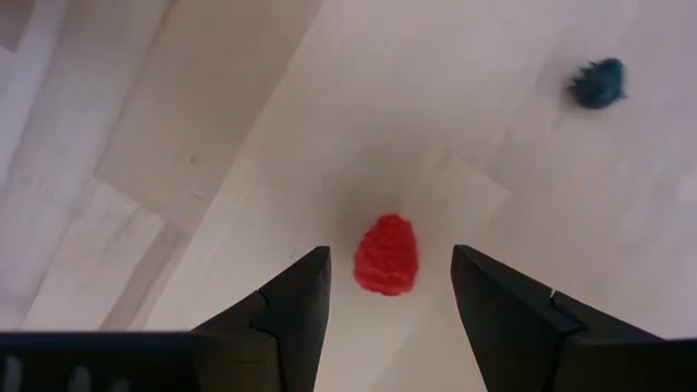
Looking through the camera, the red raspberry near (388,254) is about 12.1 cm away.
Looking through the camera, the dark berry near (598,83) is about 11.6 cm away.
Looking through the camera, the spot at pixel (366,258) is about 12.3 cm away.
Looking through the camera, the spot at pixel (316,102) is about 13.1 cm away.
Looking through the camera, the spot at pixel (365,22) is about 12.6 cm away.
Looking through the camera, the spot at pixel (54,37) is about 13.3 cm away.
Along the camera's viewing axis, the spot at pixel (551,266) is 13.5 cm out.
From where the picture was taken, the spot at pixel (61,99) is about 13.6 cm away.
